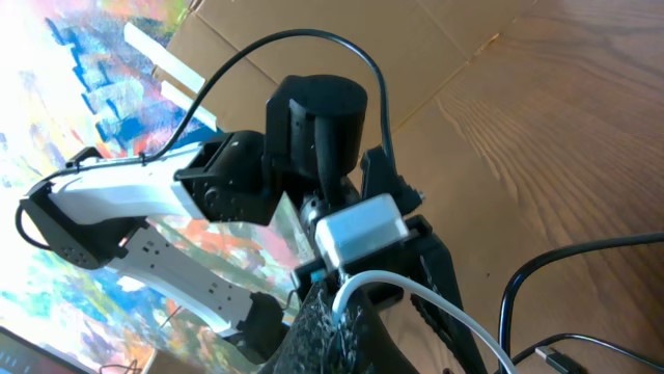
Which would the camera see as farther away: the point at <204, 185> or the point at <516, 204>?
The point at <516, 204>
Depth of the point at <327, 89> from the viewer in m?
Approx. 0.248 m
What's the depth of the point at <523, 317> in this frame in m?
Approx. 0.350 m
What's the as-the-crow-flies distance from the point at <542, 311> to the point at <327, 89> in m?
Approx. 0.308 m
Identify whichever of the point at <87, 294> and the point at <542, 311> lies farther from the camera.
The point at <87, 294>
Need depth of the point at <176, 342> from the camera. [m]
Approx. 1.516 m
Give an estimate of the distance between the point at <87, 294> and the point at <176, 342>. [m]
Approx. 0.427 m
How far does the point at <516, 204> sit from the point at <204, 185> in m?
Approx. 0.396 m
